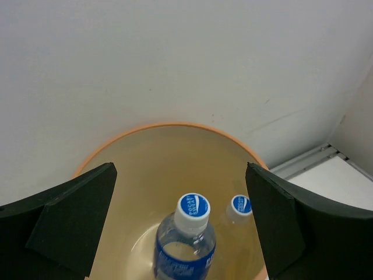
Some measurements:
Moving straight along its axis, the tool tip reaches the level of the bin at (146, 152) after 12 cm.
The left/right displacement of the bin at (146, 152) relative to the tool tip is 5 cm left.
